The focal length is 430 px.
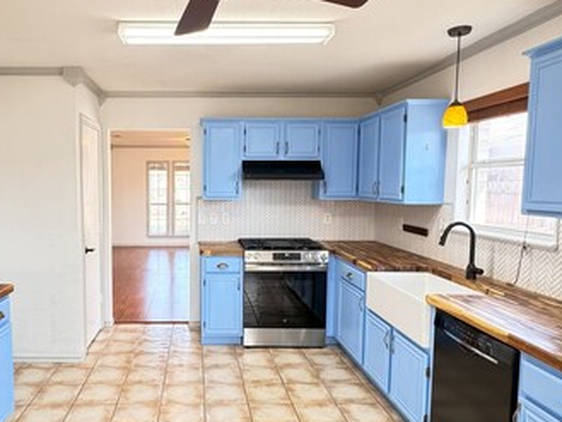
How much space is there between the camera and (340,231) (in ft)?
15.4

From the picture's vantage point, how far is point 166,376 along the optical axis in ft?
10.6

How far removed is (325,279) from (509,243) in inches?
60.9

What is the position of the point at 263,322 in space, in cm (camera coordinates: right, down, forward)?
(-20, 103, 397)

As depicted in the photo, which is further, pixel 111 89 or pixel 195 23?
pixel 111 89

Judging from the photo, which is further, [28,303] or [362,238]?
[362,238]

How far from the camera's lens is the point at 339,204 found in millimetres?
4678

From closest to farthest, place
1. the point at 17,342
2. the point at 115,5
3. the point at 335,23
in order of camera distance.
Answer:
the point at 115,5 → the point at 335,23 → the point at 17,342

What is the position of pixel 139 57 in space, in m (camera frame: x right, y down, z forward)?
(-1.07, -1.13, 3.04)

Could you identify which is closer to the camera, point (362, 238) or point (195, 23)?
point (195, 23)

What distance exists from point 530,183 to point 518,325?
0.72 m

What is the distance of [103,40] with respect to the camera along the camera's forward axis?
2641 millimetres

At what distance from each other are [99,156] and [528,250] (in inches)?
140

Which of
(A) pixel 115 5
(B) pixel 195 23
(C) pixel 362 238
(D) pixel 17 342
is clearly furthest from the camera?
(C) pixel 362 238

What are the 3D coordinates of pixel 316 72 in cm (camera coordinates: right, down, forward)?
(25, -116, 377)

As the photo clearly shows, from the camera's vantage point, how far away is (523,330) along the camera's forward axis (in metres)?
1.96

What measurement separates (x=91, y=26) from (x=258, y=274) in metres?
2.43

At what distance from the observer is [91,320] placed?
12.0ft

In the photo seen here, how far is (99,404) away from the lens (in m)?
2.71

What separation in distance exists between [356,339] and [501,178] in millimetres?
1514

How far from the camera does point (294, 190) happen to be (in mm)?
4527

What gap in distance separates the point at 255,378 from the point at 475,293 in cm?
167

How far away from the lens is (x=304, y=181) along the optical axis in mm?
4527
